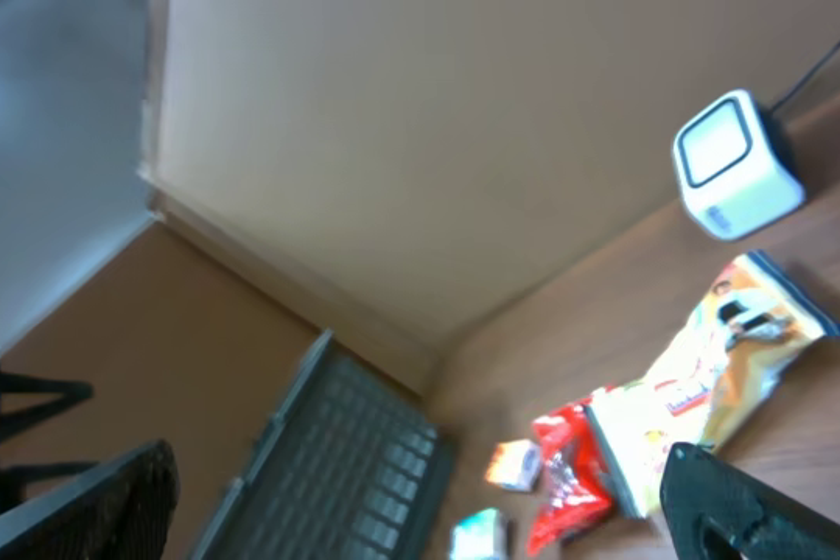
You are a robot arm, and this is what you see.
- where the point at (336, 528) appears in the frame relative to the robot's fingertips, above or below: Below.
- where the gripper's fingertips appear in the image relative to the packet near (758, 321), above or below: Below.
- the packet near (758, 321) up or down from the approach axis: Down.
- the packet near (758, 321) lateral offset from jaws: 0.24 meters right.
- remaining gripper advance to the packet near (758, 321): 0.25 meters.
